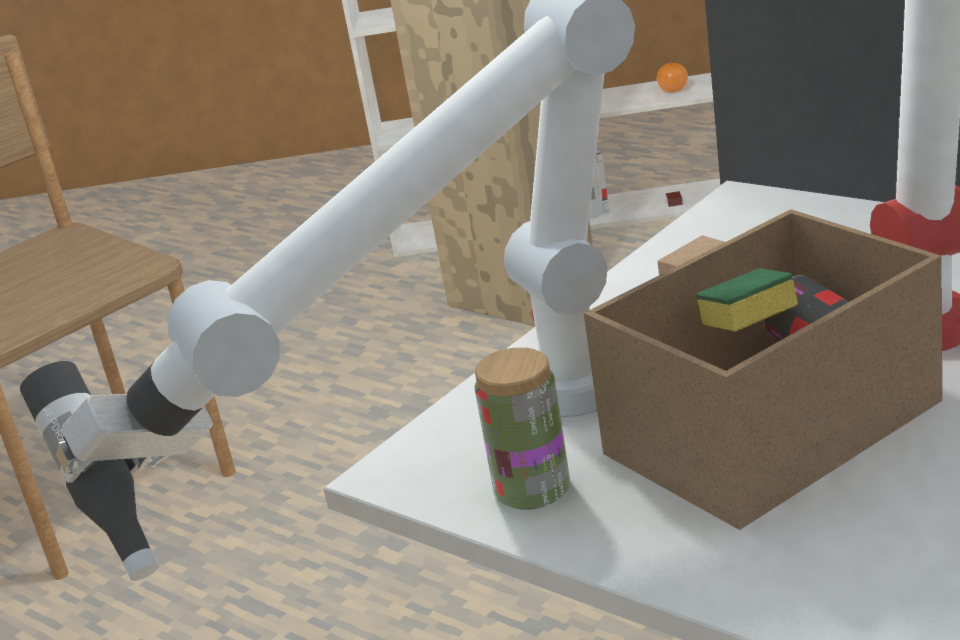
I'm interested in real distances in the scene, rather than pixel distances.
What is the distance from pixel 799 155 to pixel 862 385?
2.182 ft

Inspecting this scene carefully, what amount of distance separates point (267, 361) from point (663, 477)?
42.0cm

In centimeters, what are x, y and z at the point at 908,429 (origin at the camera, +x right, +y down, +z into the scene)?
(43.9, 11.2, 145.1)

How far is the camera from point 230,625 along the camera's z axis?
93.00 inches

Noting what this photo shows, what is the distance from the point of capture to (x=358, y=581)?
2.41 metres

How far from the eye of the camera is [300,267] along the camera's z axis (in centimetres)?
129.9

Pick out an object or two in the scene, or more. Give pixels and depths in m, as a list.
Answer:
- bottle [100,480]: 1.356 m

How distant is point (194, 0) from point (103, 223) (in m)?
0.70

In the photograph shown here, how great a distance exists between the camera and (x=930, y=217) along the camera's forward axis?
151.5cm

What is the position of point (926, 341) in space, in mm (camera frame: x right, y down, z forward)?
(454, 22, 1438)

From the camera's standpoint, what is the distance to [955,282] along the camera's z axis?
1.71m

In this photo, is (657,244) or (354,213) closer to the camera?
(354,213)

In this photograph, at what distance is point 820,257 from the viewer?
5.059 feet

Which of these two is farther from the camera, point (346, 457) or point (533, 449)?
point (346, 457)

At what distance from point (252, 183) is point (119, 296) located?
1.75 m

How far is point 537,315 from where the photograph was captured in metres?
1.55

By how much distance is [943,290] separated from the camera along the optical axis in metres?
1.56

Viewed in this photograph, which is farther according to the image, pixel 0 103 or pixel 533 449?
pixel 0 103
